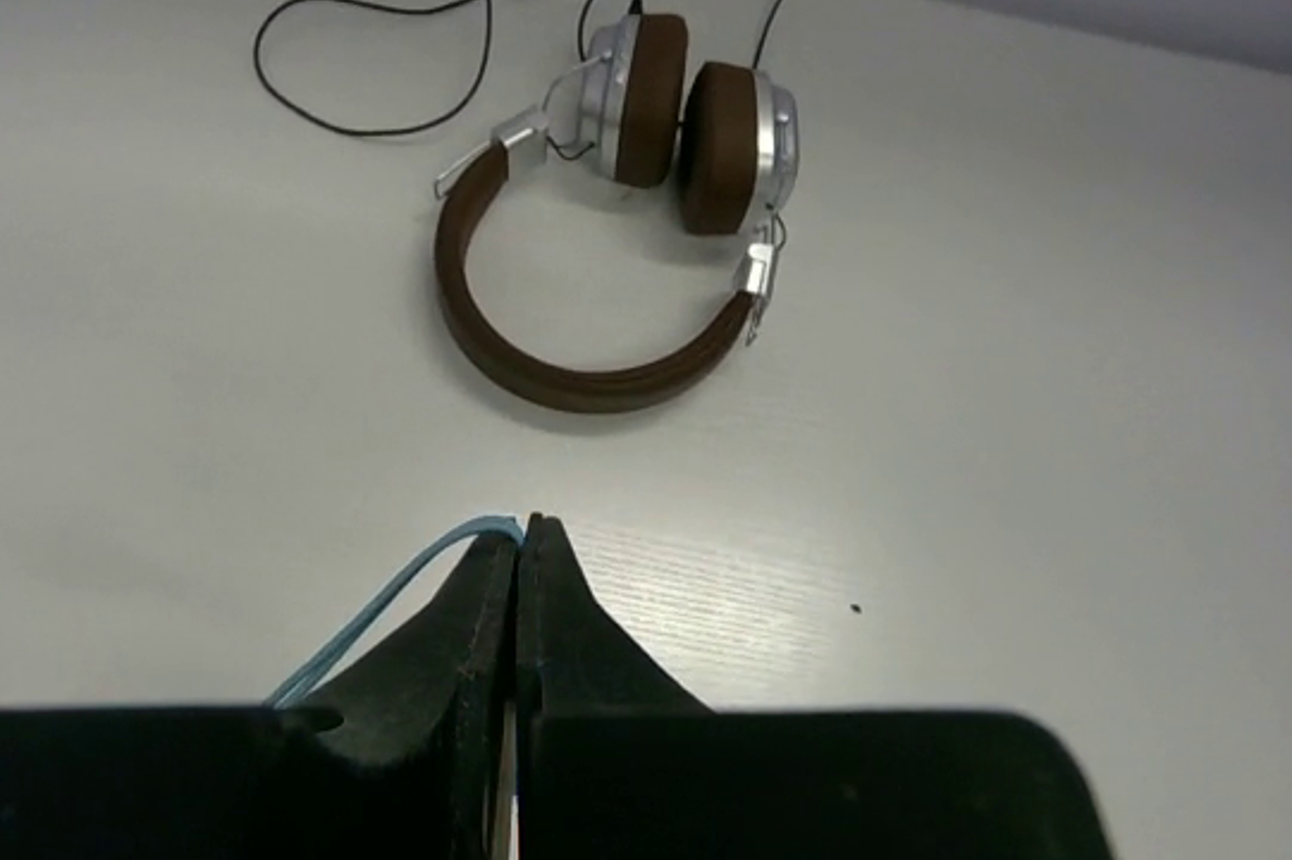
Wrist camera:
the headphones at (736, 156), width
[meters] The headphones at (736, 156): about 0.189 meters.
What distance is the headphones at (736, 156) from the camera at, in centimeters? Estimated at 41.9 centimeters.
